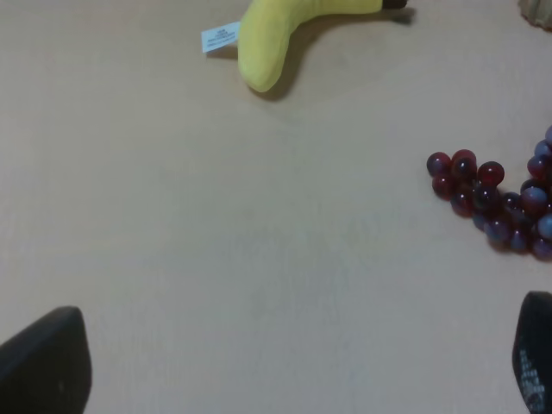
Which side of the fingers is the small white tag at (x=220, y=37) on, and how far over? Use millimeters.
Close to 56 mm to the left.
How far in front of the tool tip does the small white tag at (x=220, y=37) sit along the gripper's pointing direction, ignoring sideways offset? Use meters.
Around 0.400 m forward.
